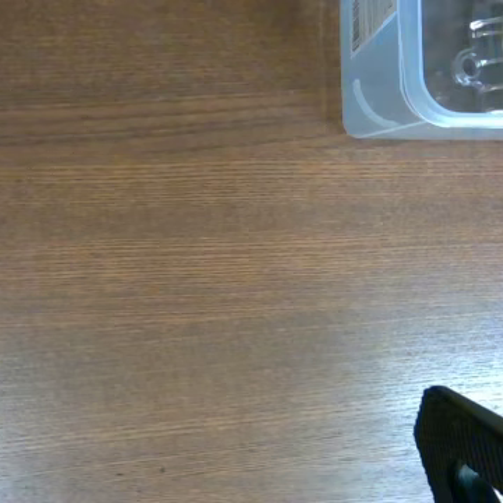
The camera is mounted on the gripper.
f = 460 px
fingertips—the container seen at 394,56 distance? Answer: 17.0 cm
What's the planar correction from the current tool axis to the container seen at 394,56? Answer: right by 8.0 cm / up by 6.3 cm
